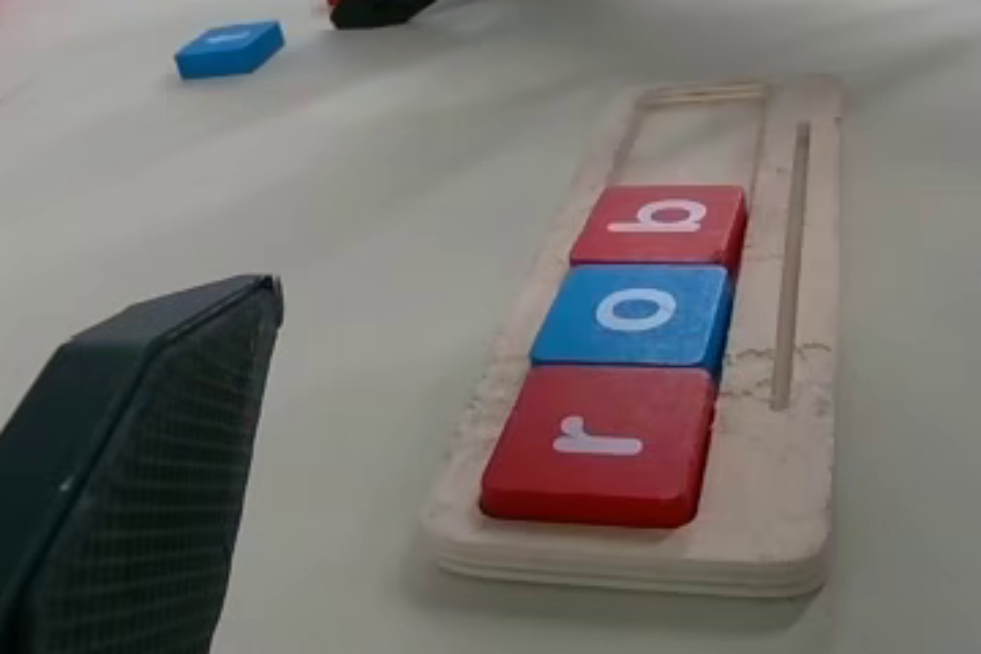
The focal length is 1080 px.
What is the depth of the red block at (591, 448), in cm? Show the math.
Real span ≈ 3.0 cm
Edge pixels: (497, 448), (707, 448)
Span in the image = 707 − 497 = 210 px
Distance = focal length × real span / span in the image = 1080 × 3.0 / 210 = 15.4 cm
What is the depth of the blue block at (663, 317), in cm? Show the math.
Real span ≈ 3.0 cm
Edge pixels: (550, 312), (727, 320)
Span in the image = √((727 − 550)² + (320 − 312)²) = 177 px
Distance = focal length × real span / span in the image = 1080 × 3.0 / 177 = 18.3 cm
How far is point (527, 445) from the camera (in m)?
0.15
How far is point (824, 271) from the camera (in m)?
0.19
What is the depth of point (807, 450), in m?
0.15
